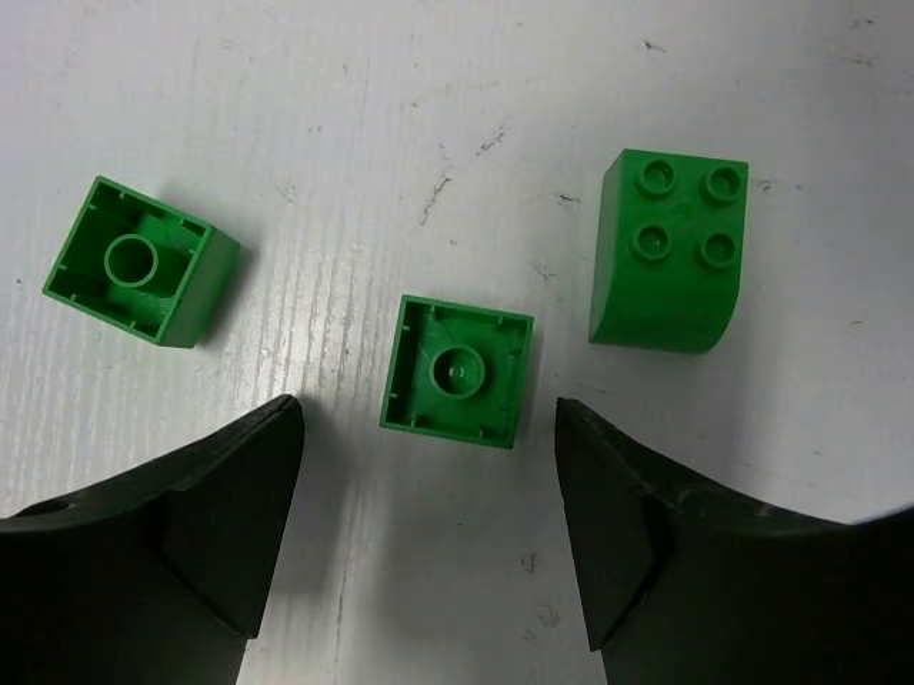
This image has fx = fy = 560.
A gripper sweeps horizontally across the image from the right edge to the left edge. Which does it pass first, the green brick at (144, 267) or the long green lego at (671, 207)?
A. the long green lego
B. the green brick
A
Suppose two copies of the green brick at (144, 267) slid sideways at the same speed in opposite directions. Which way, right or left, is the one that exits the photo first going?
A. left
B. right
A
